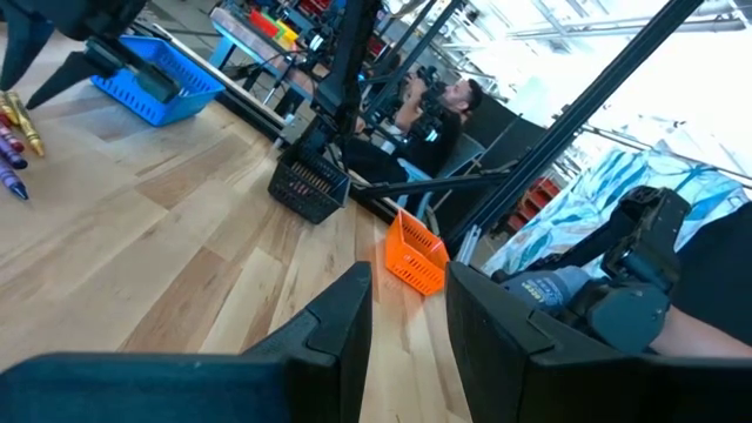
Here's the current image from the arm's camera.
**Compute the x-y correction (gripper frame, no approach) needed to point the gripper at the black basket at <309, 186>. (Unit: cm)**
It's 10.7 cm to the left and 8.8 cm down.

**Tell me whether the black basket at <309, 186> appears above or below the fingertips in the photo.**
In the photo, the black basket at <309, 186> is above the fingertips.

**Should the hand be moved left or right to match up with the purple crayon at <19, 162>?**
For the purple crayon at <19, 162>, it's left.

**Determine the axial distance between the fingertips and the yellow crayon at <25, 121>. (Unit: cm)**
Looks like 23.8 cm.

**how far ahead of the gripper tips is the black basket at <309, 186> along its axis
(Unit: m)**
About 0.412 m along the axis.

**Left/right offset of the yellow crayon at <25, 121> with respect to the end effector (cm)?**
Just about 31.9 cm to the left.

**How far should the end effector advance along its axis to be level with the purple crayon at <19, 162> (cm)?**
Roughly 18.8 cm ahead of the tips.

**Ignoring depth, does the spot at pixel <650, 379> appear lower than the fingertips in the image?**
Yes.

